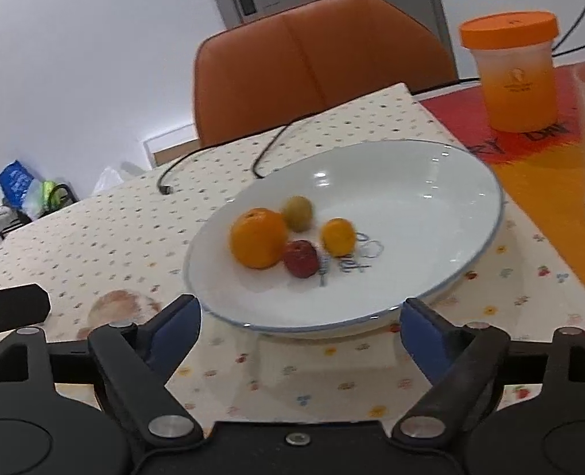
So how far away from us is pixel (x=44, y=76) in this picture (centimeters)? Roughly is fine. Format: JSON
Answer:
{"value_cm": 160}
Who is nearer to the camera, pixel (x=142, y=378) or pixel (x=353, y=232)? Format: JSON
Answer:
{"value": "pixel (x=142, y=378)"}
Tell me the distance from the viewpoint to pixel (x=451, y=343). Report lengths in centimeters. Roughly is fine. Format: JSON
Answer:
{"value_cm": 9}
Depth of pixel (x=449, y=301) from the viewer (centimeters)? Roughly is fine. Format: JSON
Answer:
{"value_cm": 22}
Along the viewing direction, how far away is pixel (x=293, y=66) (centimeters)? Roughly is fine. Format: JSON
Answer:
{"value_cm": 70}
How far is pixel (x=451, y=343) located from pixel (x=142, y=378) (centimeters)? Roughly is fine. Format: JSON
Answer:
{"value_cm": 7}
